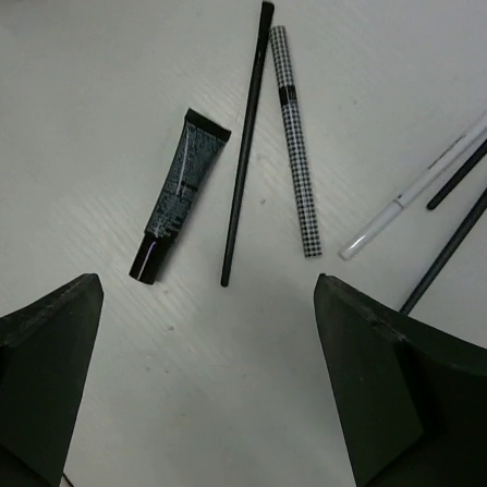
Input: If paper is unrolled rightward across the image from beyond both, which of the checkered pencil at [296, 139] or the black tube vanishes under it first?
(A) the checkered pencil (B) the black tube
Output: B
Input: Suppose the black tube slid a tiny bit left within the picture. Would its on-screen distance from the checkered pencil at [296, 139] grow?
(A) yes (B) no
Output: A
